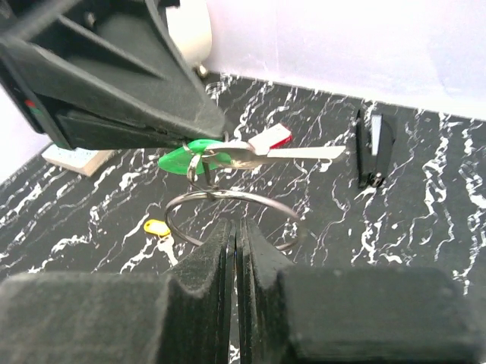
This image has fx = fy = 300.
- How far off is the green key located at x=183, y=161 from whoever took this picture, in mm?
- I'd say 128 millimeters.
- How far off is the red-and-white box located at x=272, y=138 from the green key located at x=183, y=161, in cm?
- Around 41.2 centimeters, point to point.
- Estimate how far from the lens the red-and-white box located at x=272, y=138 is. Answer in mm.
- The red-and-white box located at x=272, y=138 sits about 526 millimeters away.
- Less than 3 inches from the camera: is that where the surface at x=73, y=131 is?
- No
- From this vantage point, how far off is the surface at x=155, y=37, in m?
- 0.138 meters or so.
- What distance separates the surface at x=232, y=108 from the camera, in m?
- Roughly 0.620 meters.
